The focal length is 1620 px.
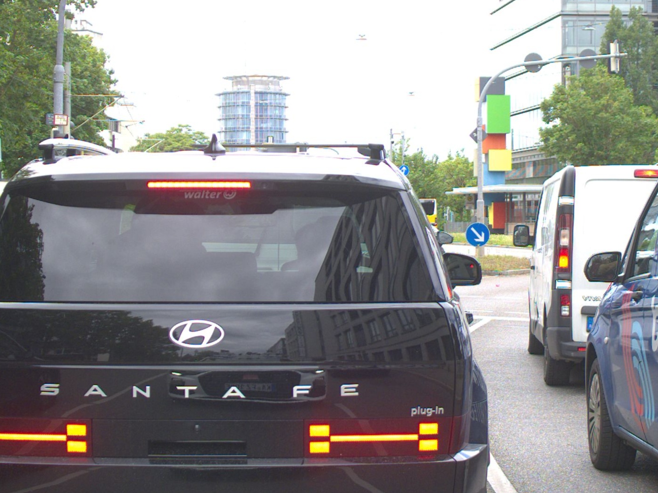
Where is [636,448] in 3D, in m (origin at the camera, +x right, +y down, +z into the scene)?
(1.74, 1.14, 9.17)

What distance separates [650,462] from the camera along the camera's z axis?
9219 mm

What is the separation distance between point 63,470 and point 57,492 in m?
0.07

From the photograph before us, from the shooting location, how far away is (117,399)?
4.91 meters

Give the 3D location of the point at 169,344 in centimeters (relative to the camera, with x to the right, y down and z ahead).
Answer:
(-48, 29, 484)

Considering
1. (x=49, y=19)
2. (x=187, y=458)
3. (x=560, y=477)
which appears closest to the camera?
(x=187, y=458)

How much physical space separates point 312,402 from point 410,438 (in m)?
0.32

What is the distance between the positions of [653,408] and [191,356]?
393cm

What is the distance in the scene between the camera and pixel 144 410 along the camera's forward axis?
15.9 feet

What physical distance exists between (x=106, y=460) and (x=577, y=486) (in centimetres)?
475

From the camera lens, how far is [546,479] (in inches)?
364

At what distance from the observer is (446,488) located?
479 cm

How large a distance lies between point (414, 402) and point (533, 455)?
540 cm

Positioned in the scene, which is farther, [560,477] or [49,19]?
[49,19]

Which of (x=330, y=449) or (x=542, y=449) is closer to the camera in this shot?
(x=330, y=449)

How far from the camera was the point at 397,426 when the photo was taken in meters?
4.89

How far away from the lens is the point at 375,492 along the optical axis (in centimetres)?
484

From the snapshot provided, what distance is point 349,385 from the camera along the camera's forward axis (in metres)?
4.92

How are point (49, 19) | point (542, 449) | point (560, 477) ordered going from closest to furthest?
point (560, 477), point (542, 449), point (49, 19)

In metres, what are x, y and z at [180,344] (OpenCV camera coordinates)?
(-0.44, 0.29, 4.81)

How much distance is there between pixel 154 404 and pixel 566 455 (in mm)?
5793

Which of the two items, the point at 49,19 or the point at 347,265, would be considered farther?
the point at 49,19

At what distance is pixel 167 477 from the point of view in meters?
4.92
